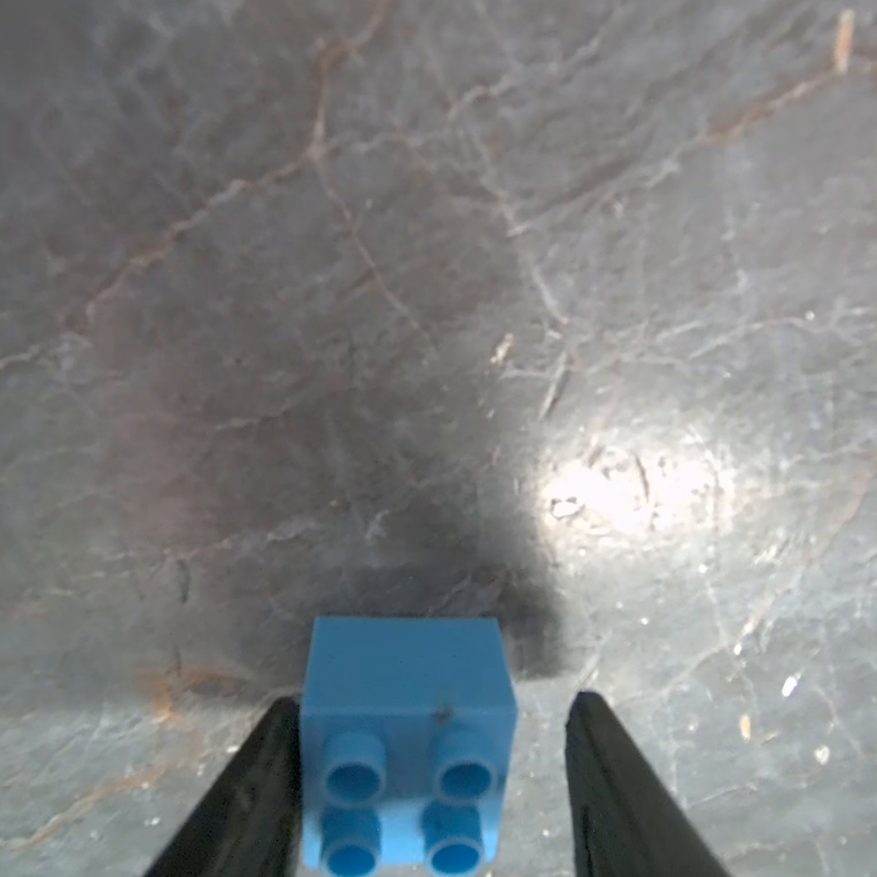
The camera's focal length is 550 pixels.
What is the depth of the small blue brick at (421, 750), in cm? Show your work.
Physical span ~ 3.1 cm
Edge pixels: (301, 749), (510, 752)
Apparent span = sqrt((510 - 301)**2 + (752 - 749)**2) = 209 px
Distance from the camera = focal length * physical span / apparent span = 550 * 3.1 / 209 = 8.2 cm
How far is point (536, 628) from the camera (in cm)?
10.1
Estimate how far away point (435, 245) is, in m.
0.076
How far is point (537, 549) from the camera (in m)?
0.095
